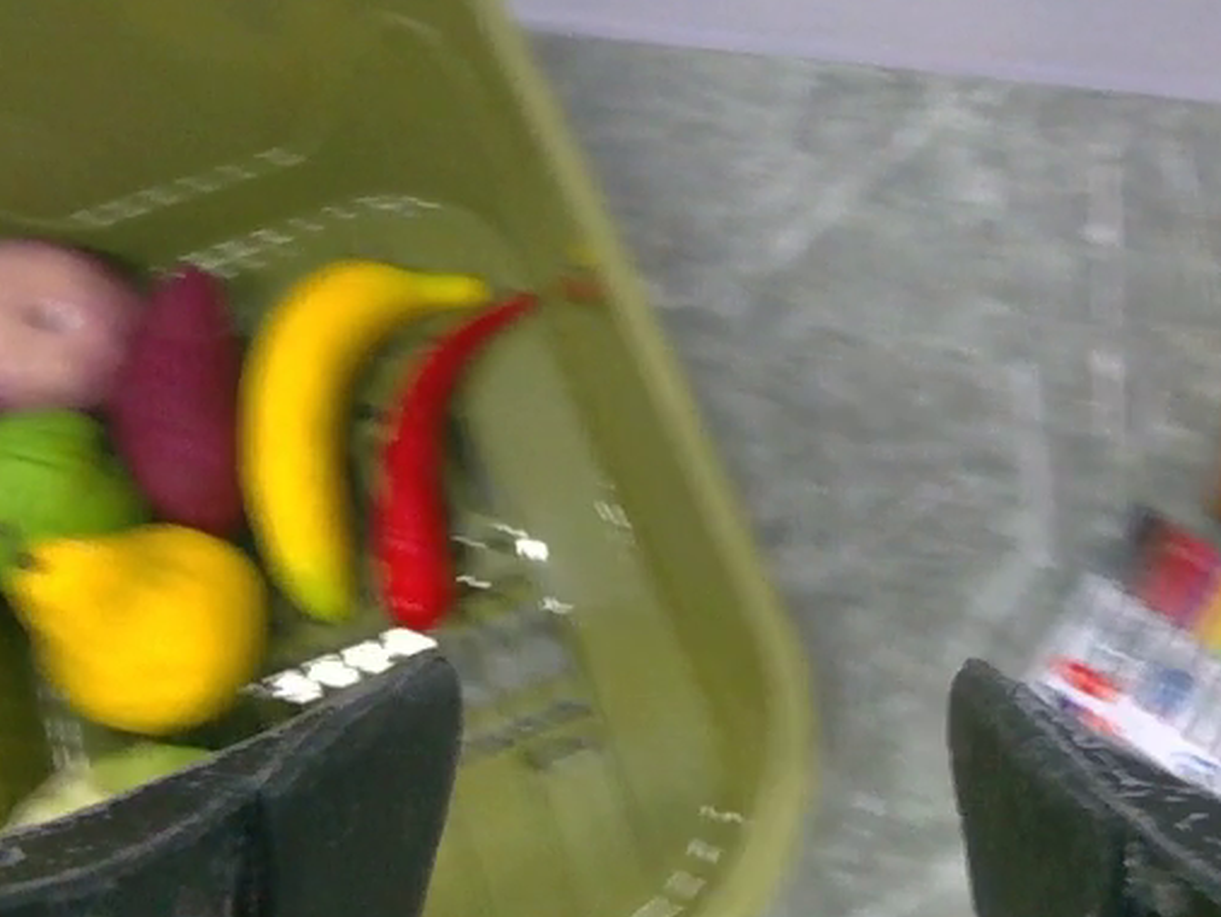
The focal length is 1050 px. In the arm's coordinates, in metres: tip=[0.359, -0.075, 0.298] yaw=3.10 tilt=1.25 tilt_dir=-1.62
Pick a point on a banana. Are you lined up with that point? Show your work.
Banana: pixel (358, 300)
Going straight down, the gripper lands at: (704, 845)
Offset right in the image ≈ -0.149 m
Offset up in the image ≈ 0.214 m
Image right, in the arm's axes = (cos(yaw), sin(yaw)) = (cos(3.10), sin(3.10)) = (-0.999, 0.042)
Image up, in the arm's axes = (-sin(yaw), cos(yaw)) = (-0.042, -0.999)
Move = offset right × image right + offset up × image up = -0.149 × (-0.999, 0.042) + 0.214 × (-0.042, -0.999) = (0.140, -0.220) m
Goal = tip + move = (0.359, -0.075) + (0.140, -0.220) = (0.499, -0.295) m
Distance to move = √(0.140² + (-0.220)²) = 0.261 m
Lined up (within 0.02 m)? 0.261 ≥ 0.02, so no
